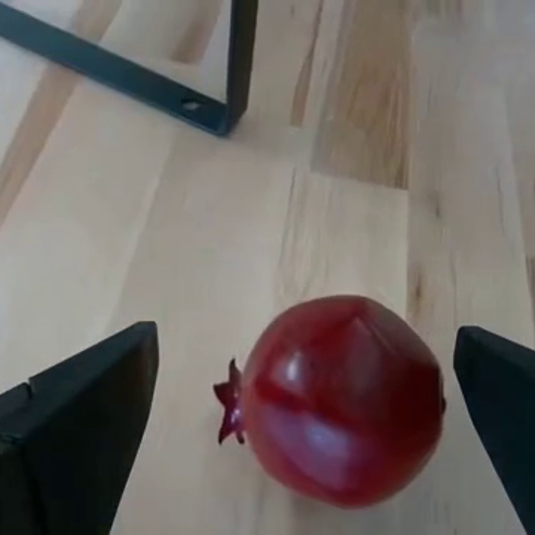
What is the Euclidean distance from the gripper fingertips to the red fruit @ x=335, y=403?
Distance is 0.015 metres.

